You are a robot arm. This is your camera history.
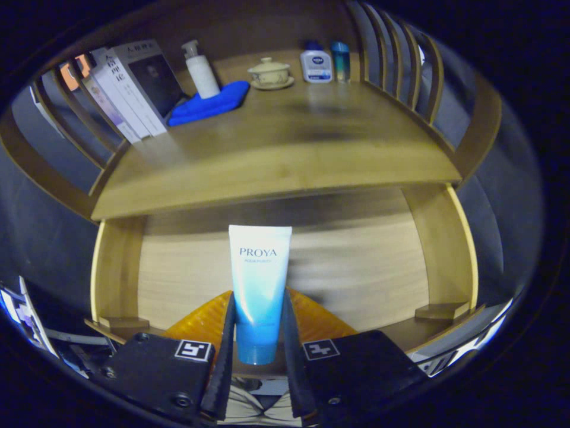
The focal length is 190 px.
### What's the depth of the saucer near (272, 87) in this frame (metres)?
0.278

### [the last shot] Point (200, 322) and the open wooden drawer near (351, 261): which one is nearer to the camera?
point (200, 322)

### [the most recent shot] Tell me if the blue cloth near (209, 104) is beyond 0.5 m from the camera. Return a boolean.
False

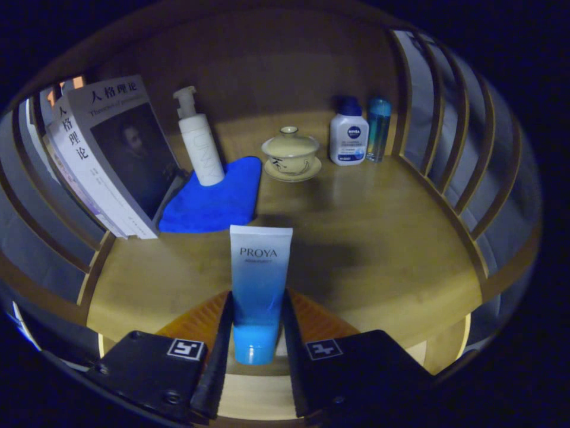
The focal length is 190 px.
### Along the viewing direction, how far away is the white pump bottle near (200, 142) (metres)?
0.230

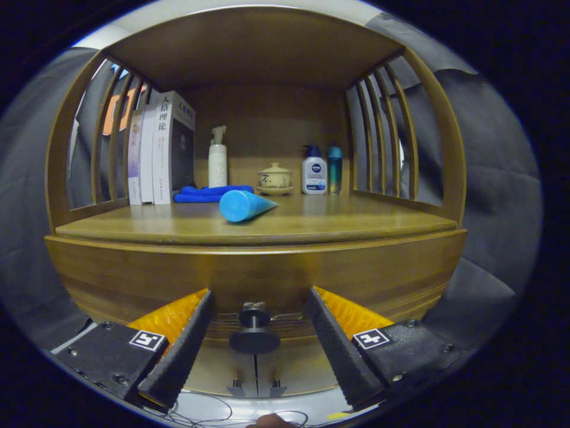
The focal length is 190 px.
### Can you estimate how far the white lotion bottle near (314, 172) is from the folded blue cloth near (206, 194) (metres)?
0.252

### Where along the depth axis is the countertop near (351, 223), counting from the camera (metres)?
0.176

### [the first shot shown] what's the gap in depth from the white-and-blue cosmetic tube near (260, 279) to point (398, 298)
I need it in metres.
0.094

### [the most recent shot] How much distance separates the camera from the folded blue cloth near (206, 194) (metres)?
0.323

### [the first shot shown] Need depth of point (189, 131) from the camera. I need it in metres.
0.247

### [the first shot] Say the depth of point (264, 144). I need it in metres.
0.205

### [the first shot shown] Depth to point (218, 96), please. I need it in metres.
0.269

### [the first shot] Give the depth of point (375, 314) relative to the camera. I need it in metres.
0.206

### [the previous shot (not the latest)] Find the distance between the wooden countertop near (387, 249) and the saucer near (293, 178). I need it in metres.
0.159

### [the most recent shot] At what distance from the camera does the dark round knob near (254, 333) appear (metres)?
0.094

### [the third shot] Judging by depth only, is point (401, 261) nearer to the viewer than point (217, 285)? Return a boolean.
False

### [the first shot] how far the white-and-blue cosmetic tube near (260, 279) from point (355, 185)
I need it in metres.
0.123

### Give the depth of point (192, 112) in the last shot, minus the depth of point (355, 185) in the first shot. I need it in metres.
0.206

